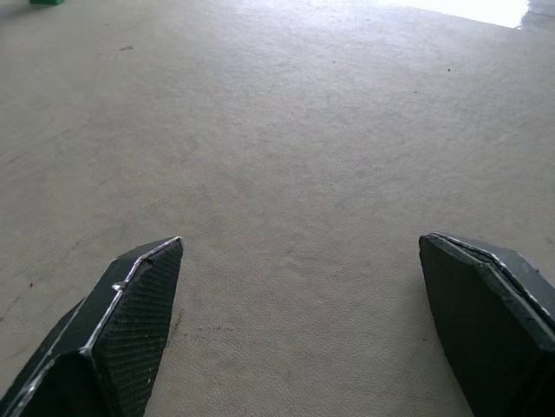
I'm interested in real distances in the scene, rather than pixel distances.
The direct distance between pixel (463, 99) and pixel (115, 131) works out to 0.163 meters.
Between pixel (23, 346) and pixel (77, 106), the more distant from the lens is pixel (77, 106).
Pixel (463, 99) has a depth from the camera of 0.161 meters.
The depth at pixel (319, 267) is 0.104 meters.
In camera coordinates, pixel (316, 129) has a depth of 0.150 meters.
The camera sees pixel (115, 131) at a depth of 0.159 meters.
